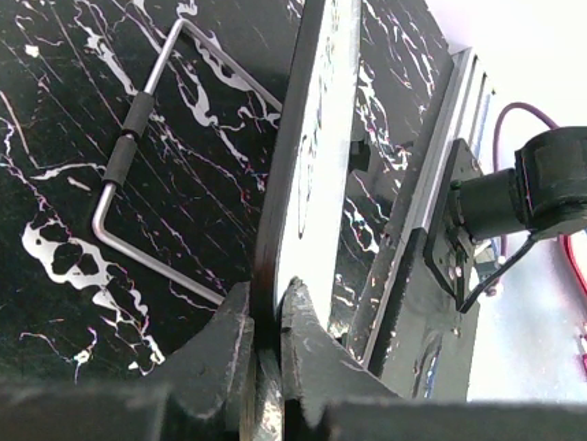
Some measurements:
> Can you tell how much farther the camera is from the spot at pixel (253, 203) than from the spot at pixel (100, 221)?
8.4 centimetres
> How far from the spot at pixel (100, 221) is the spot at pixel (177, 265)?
4.7 centimetres
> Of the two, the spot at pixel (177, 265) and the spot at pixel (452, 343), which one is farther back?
the spot at pixel (452, 343)
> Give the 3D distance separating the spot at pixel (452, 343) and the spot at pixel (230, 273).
26.4 centimetres
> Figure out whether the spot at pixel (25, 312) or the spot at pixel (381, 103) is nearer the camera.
the spot at pixel (25, 312)
